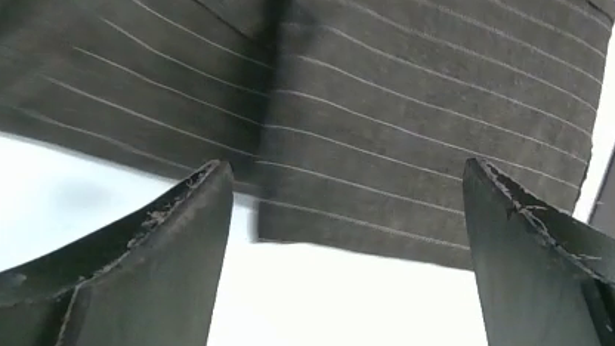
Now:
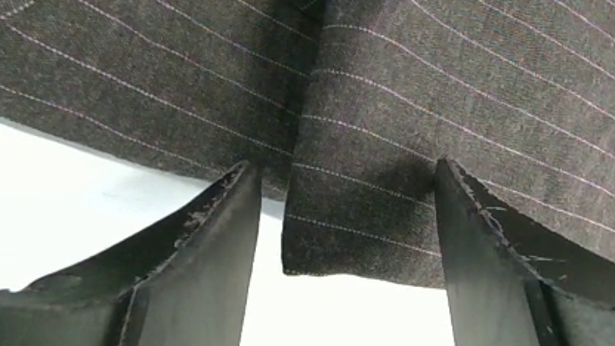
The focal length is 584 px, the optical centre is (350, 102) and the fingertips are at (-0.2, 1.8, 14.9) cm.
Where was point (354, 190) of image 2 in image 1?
[305, 178]
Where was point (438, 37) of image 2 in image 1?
[367, 59]
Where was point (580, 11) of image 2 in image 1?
[496, 27]
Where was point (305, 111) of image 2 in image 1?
[263, 122]
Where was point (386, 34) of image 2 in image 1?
[322, 60]
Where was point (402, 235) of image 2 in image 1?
[349, 212]
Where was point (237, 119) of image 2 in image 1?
[221, 133]
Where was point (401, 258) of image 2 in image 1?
[349, 230]
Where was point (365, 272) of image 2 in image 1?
[320, 242]
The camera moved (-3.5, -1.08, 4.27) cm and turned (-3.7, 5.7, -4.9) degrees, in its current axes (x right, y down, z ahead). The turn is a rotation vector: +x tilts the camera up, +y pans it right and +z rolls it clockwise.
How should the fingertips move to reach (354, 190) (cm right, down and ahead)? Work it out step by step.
Same point in image 1: (305, 178)
Lens distortion: small
Without the rotation = (305, 178) rotated by (3.7, -5.7, 4.9) degrees = (242, 134)
Parallax in x = 242 - 354 = -112 px
Pixels from centre = 242 - 350 = -108 px
Depth = (focal length * move right - pixels from centre * move ahead) / parallax = (584 * (-3.5) - (-108) * 4.27) / (-112) = (-2044 - (-461.16)) / (-112) = -1582.84 / (-112) = 14.1 cm
Right of the camera = (x - centre x) * depth / focal length = (354 - 350) * 14.1 / 584 = 0.1 cm
Down from the camera = (y - centre y) * depth / focal length = (190 - 102) * 14.1 / 584 = 2.1 cm
Offset = (right, down, depth) - fingertips = (0.1, 2.1, 14.1) - (-0.2, 1.8, 14.9) = (0.3, 0.3, -0.8) cm
Between the fingers? yes
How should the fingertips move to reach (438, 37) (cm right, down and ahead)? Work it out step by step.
Same point in image 1: (367, 59)
Lens distortion: small
Without the rotation = (367, 59) rotated by (3.7, -5.7, 4.9) degrees = (314, 20)
Parallax in x = 314 - 438 = -124 px
Pixels from centre = 314 - 350 = -36 px
Depth = (focal length * move right - pixels from centre * move ahead) / parallax = (584 * (-3.5) - (-36) * 4.27) / (-124) = (-2044 - (-153.72)) / (-124) = -1890.28 / (-124) = 15.2 cm
Right of the camera = (x - centre x) * depth / focal length = (438 - 350) * 15.2 / 584 = 2.3 cm
Down from the camera = (y - centre y) * depth / focal length = (37 - 102) * 15.2 / 584 = -1.7 cm
Offset = (right, down, depth) - fingertips = (2.3, -1.7, 15.2) - (-0.2, 1.8, 14.9) = (2.5, -3.5, 0.3) cm
Between the fingers? no
